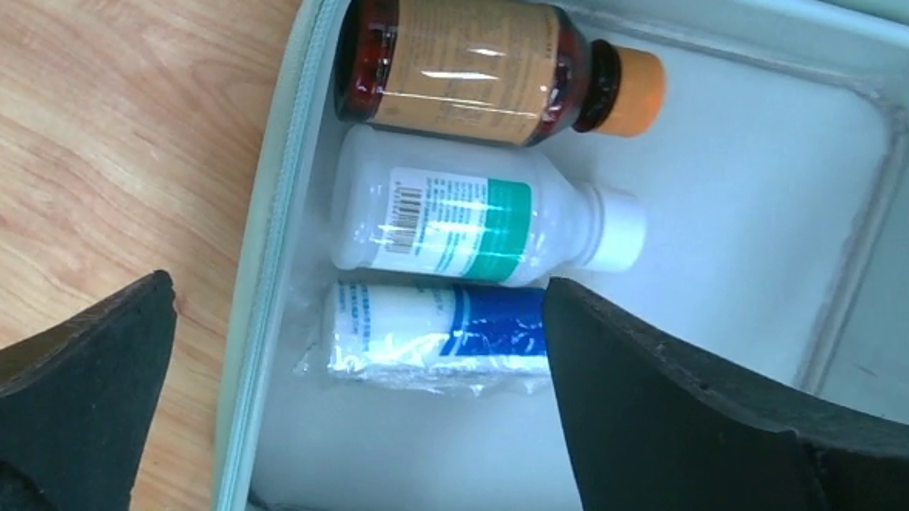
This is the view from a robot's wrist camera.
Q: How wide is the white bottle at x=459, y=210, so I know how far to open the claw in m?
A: 0.041
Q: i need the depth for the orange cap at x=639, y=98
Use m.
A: 0.205
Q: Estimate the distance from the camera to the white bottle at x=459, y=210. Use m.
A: 0.197
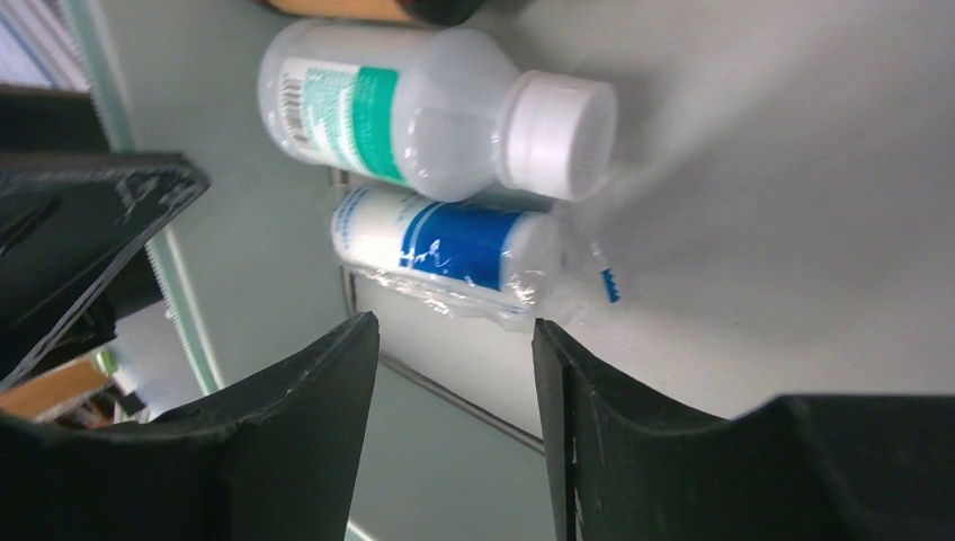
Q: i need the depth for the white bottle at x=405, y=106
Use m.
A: 0.117
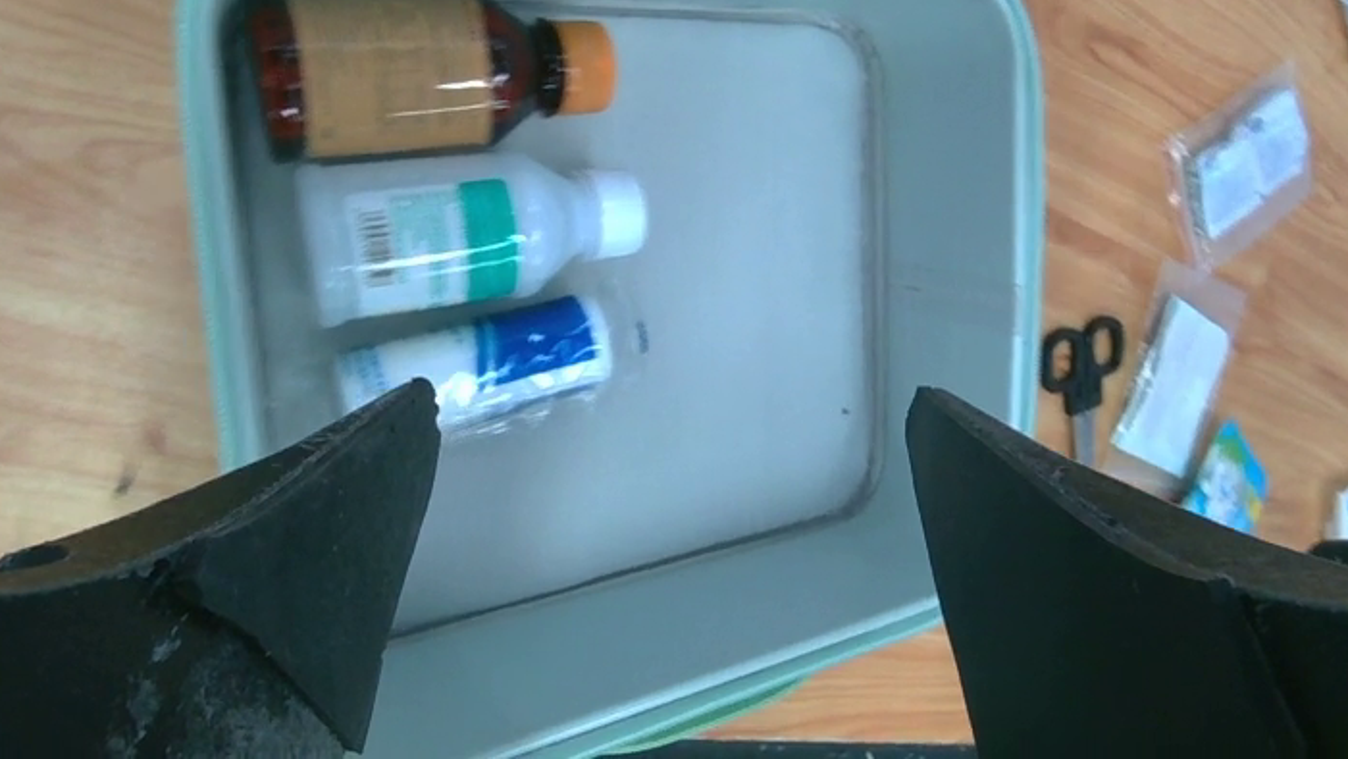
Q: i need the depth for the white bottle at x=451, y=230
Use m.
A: 0.228
